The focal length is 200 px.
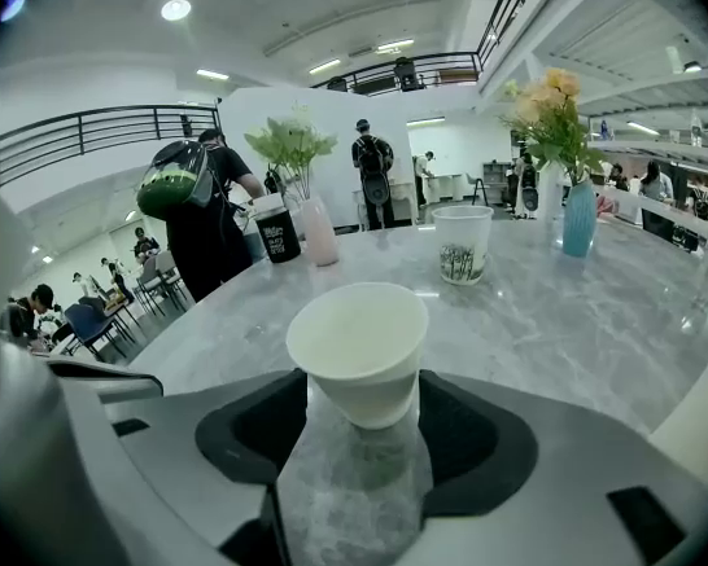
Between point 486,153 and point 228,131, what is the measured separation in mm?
5871

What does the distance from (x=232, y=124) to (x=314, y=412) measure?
196.89 inches

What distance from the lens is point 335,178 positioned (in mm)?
3210

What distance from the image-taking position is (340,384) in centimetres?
7.4

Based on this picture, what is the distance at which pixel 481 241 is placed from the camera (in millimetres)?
193

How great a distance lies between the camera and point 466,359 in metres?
0.140

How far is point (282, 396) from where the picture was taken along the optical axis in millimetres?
73

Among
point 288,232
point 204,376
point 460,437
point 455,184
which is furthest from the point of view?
point 455,184

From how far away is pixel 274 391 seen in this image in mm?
69

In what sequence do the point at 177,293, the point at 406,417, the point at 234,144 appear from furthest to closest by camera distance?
1. the point at 234,144
2. the point at 177,293
3. the point at 406,417

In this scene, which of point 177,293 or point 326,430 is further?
point 177,293

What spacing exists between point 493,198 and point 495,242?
5050mm

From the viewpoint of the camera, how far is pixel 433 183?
14.419 ft

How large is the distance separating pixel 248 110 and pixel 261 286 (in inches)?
179.49

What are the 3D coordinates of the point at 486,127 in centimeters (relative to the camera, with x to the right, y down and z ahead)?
(319.9, -375.3, 338.4)

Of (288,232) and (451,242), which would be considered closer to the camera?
(451,242)

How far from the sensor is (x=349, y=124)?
9.144 feet

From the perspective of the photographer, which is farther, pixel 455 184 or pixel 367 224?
pixel 455 184

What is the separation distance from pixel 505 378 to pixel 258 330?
0.259 meters

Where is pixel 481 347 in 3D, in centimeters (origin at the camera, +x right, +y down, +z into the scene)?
(10.8, 5.6, 14.5)

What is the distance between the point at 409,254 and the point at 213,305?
381mm

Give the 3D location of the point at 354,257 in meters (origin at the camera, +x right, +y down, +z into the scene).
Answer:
(0.001, -0.052, 0.389)

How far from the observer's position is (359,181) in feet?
10.439
